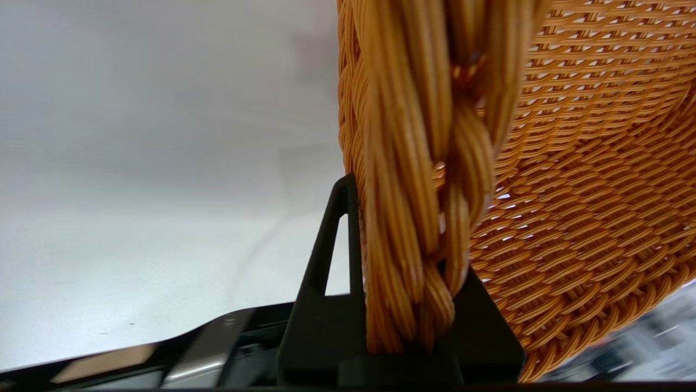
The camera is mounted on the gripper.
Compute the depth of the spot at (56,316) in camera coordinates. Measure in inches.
8.1 in.
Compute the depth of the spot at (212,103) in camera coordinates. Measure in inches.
6.9 in.
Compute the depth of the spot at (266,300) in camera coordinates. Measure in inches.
12.0 in.
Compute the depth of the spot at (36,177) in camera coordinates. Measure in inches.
6.1 in.
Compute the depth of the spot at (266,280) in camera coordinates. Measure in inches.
11.3 in.
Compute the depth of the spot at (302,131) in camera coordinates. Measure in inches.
8.4 in.
